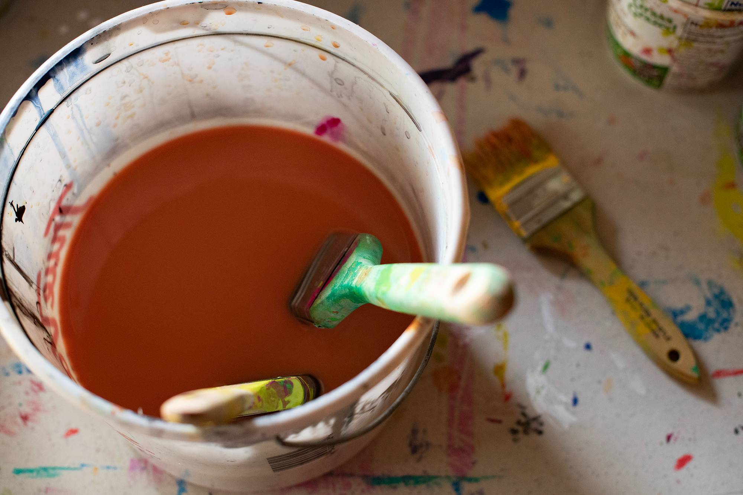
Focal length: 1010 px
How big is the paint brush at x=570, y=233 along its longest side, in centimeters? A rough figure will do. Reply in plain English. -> 18 cm, roughly.
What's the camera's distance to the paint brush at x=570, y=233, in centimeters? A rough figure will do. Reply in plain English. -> Maybe 57 cm.
